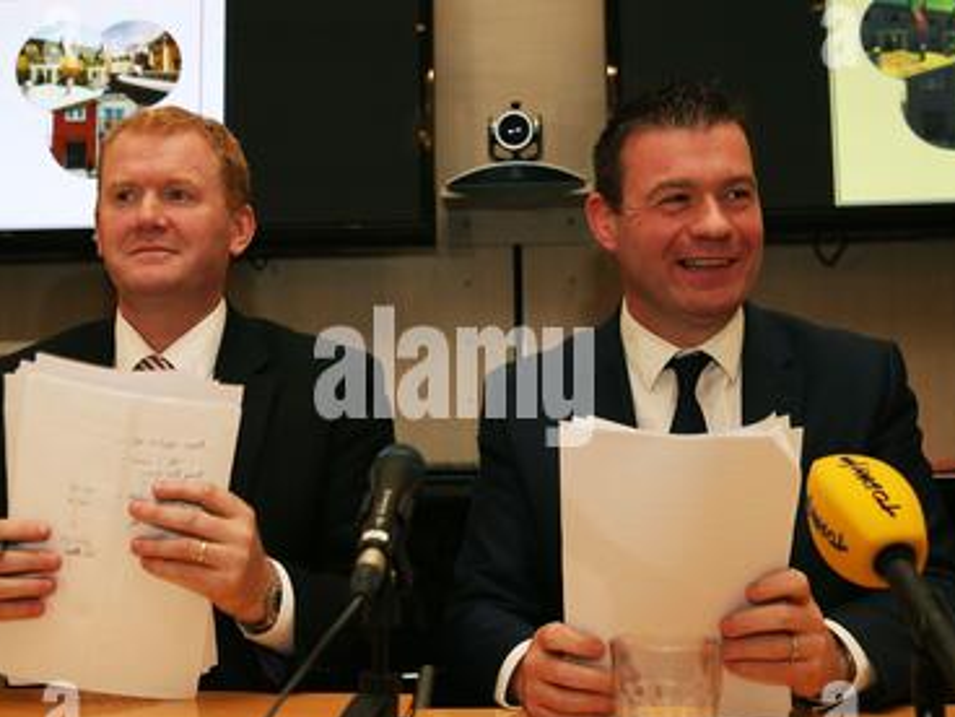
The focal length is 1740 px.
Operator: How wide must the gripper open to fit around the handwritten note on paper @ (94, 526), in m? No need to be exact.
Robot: 0.2
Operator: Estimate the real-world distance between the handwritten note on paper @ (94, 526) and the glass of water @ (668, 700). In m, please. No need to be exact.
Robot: 0.5
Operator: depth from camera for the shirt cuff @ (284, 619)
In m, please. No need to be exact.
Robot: 1.7
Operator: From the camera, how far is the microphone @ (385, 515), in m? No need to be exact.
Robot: 1.3
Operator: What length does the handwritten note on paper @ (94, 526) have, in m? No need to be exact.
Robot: 0.3
